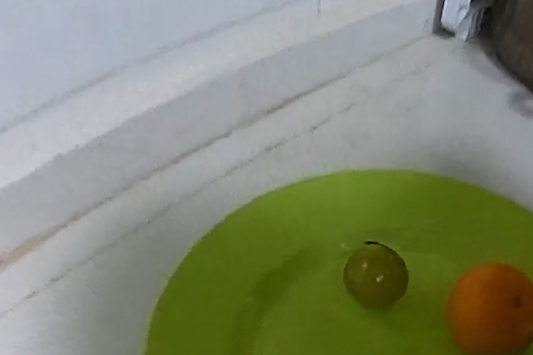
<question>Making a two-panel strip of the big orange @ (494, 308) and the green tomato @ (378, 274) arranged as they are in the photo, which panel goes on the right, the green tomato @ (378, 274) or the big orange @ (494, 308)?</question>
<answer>the big orange</answer>
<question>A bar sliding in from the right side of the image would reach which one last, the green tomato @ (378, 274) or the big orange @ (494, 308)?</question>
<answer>the green tomato</answer>
